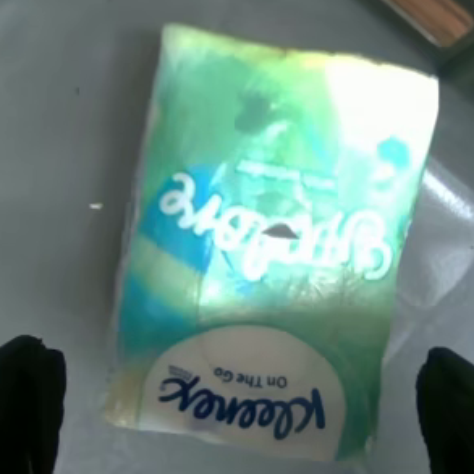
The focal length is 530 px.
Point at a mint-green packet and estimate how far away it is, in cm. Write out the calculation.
Position in the image: (290, 131)
Endpoints: (130, 221), (394, 269)
Apparent size = √((394 - 130)² + (269 - 221)²) = 268 px
Actual size ≈ 4.9 cm
Depth = focal length × actual size / apparent size = 530 × 4.9 / 268 = 9.7 cm
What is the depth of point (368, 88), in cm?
9.4
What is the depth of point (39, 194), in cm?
12.2
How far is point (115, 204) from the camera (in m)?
0.12
